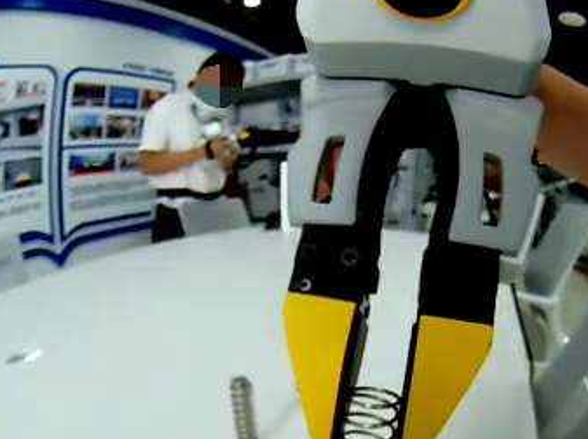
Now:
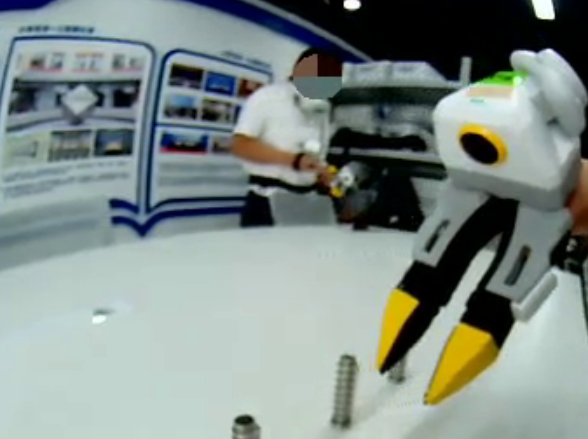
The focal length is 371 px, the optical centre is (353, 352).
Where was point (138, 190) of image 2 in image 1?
[51, 219]
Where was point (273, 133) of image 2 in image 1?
[176, 144]
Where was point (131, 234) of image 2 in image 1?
[49, 265]
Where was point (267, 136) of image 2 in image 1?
[171, 148]
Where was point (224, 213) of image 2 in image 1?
[136, 230]
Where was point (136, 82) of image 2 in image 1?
[40, 107]
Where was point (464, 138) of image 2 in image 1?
moved
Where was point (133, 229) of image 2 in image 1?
[50, 259]
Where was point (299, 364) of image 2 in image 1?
[203, 387]
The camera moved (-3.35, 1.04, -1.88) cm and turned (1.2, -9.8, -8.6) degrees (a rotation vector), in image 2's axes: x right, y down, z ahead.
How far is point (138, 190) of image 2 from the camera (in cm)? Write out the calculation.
In image 1: (51, 219)
Lens distortion: too large to triangulate
Depth by eye ~ 179.1 cm
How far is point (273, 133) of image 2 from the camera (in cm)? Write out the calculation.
In image 1: (176, 144)
Lens distortion: too large to triangulate
Depth by eye ~ 131.7 cm
